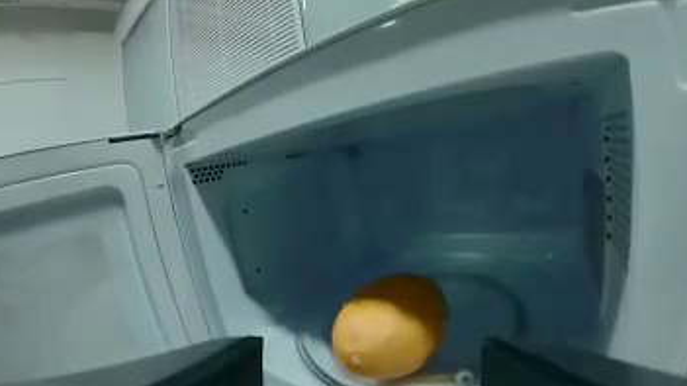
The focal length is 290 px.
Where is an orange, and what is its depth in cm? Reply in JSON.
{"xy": [388, 328], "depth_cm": 16.5}
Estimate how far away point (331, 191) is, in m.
0.399
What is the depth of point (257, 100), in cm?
15.4
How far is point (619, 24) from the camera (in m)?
0.063
